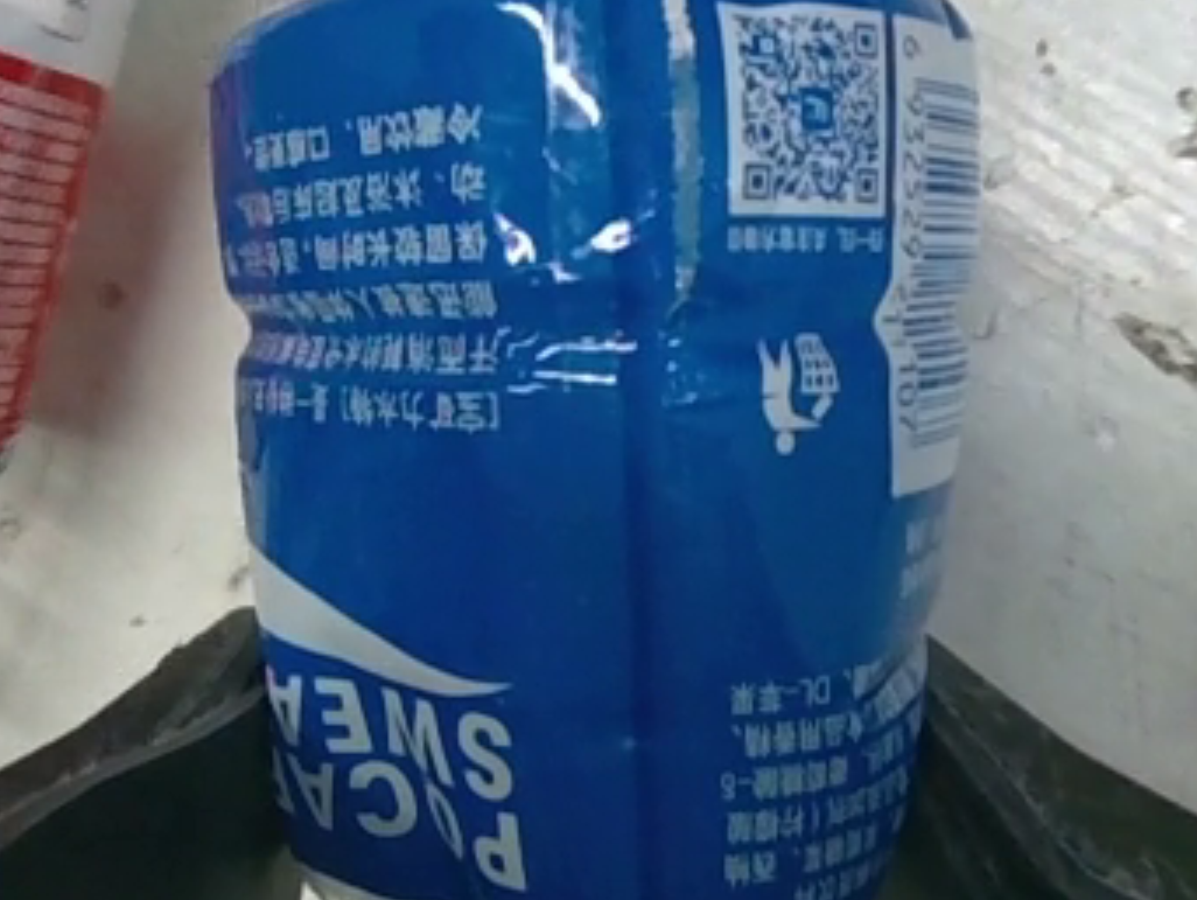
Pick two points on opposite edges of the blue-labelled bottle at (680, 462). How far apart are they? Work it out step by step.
Actual span ≈ 5.0 cm
Edge pixels: (244, 470), (958, 457)
Apparent span = √((958 − 244)² + (470 − 457)²) = 714 px
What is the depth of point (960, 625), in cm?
17.3
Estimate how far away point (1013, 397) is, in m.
0.171
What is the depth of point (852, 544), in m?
0.099
